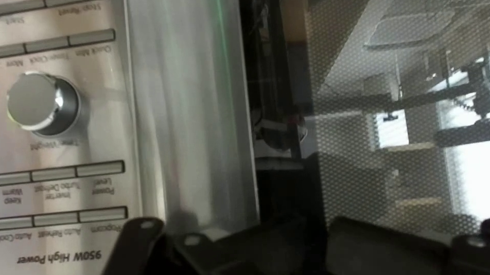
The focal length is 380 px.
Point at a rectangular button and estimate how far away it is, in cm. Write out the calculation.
Pixel: (108, 214)
Edge pixels: (79, 217), (126, 212)
Size in the image = sqrt((126 - 79)^2 + (217 - 212)^2) = 47 px
Real size ≈ 2.2 cm
Distance from the camera = focal length * real size / size in the image = 380 * 2.2 / 47 = 17.8 cm
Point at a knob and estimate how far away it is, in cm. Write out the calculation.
Pixel: (42, 97)
Edge pixels: (34, 132), (50, 75)
Size in the image = sqrt((50 - 34)^2 + (132 - 75)^2) = 59 px
Real size ≈ 2.6 cm
Distance from the camera = focal length * real size / size in the image = 380 * 2.6 / 59 = 16.7 cm
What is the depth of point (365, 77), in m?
0.167
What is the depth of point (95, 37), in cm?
17.5
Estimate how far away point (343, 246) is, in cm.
13.2
